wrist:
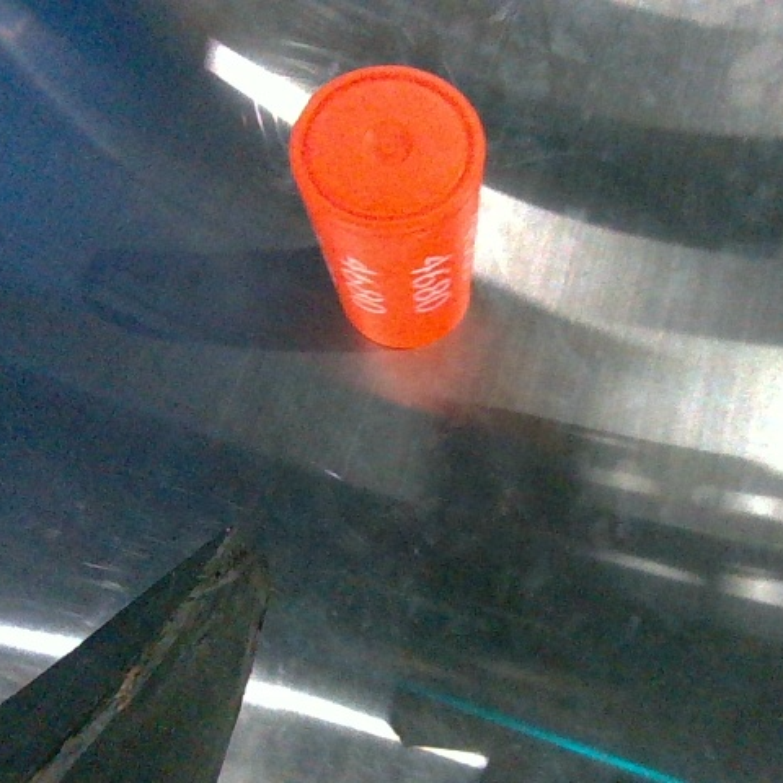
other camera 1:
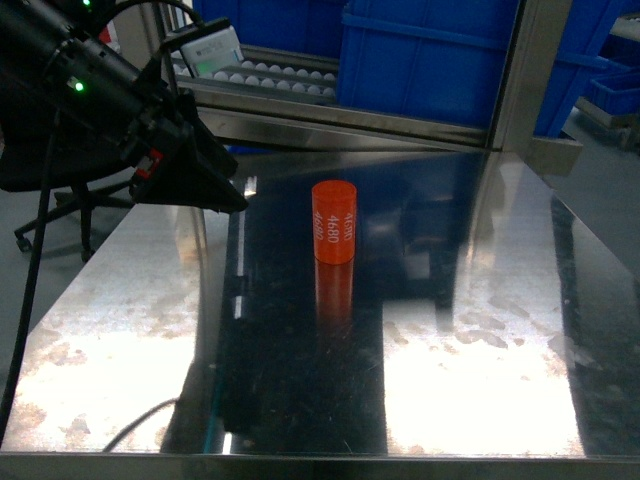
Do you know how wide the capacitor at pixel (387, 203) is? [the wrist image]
roughly 4.8 centimeters
